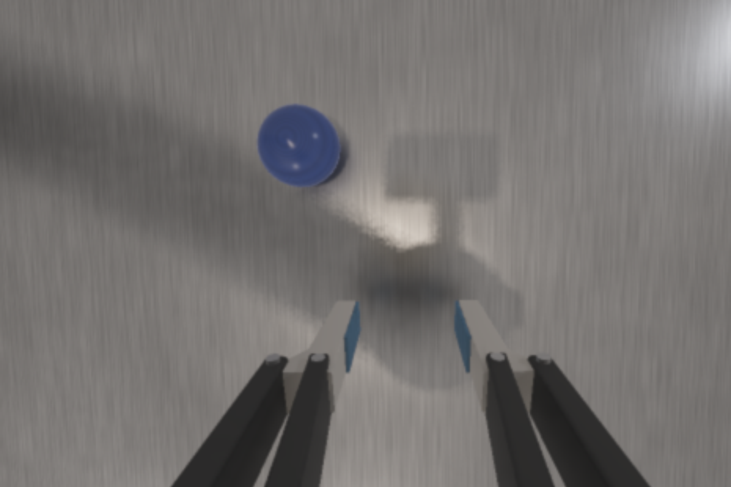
fingertip centering move for the ball at (x=297, y=145) (m):
left: 0.049; up: 0.080
fingertip centering move for the spot at (x=329, y=266) (m):
left: 0.044; up: 0.014
fingertip centering move for the spot at (x=74, y=358) (m):
left: 0.196; down: 0.041
fingertip centering move for the spot at (x=398, y=420) (m):
left: 0.005; down: 0.074
axial distance tip to the spot at (x=398, y=420) (m):
0.015
